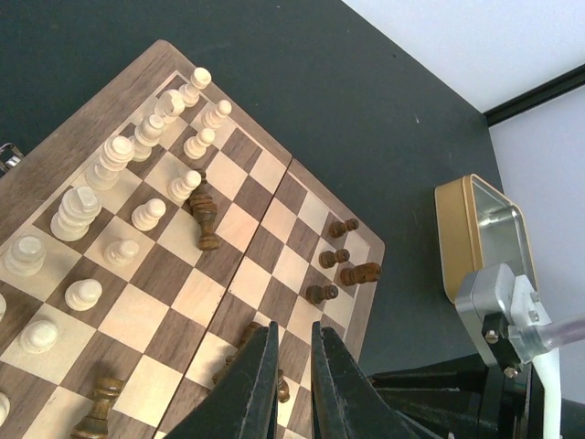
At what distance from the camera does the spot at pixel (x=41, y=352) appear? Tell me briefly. 17.4 cm from the camera.
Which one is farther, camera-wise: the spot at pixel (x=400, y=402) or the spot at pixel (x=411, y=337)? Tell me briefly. the spot at pixel (x=411, y=337)
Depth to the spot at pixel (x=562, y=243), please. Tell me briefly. Its depth is about 69.6 cm.
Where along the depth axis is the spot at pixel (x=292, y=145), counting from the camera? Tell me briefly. That's 37.4 cm.
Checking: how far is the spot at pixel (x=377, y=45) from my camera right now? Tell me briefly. 57.1 cm, roughly.
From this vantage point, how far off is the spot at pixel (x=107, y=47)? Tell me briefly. It's 27.3 cm away.
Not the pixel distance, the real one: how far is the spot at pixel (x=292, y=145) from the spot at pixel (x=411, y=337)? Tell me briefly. Estimated: 25.7 cm.
